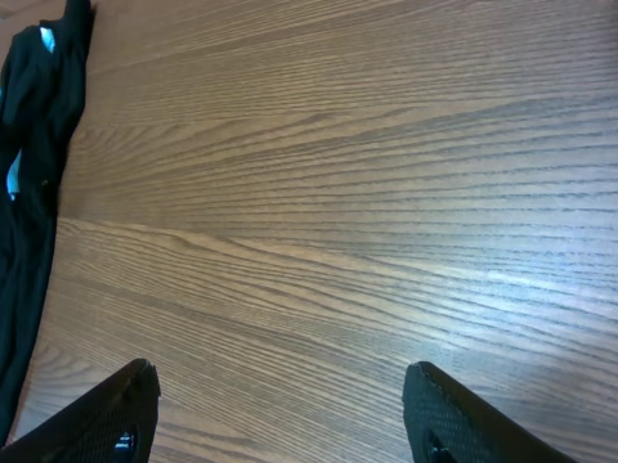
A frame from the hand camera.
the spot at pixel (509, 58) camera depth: 0.30 m
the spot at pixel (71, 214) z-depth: 0.53 m
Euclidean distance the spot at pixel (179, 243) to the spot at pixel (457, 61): 0.30 m
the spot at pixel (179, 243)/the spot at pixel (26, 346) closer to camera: The spot at pixel (179, 243)
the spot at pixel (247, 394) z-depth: 0.35 m
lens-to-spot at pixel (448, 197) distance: 0.30 m
